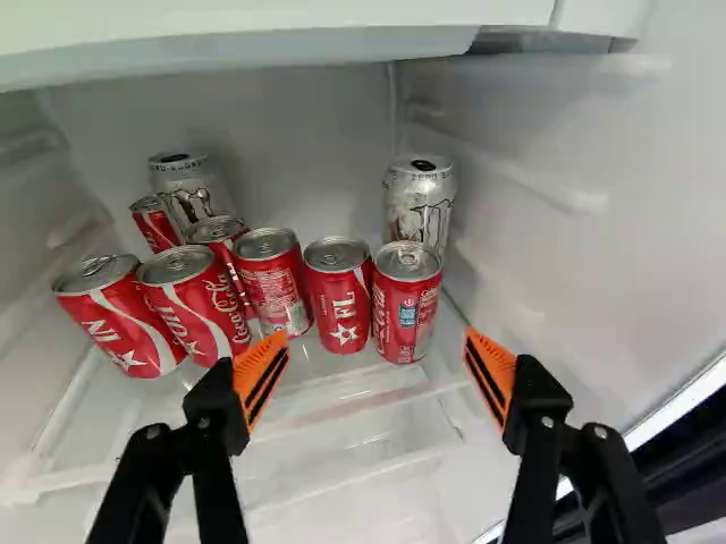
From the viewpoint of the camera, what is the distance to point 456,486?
412 millimetres

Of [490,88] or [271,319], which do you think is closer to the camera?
[490,88]

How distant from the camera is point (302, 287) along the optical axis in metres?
0.25

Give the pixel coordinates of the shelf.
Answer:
(330, 385)

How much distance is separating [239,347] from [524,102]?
11.64 inches

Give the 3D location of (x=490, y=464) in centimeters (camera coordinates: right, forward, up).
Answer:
(13.1, 30.5, -20.5)

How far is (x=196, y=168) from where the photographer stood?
0.834 feet

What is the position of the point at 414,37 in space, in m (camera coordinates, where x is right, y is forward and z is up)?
(0.015, 0.103, 0.095)

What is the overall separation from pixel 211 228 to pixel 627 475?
318 mm

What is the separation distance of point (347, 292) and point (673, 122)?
19.3 centimetres

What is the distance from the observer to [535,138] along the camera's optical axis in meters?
0.17

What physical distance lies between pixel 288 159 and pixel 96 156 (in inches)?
8.13

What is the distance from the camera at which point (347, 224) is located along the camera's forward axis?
421mm

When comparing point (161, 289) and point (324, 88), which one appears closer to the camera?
point (161, 289)

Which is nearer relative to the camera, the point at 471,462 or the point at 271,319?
the point at 271,319

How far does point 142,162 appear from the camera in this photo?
0.31 meters

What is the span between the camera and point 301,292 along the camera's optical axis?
0.25m

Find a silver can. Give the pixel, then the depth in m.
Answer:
(419,206), 0.225 m

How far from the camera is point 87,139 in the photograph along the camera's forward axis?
11.09 inches
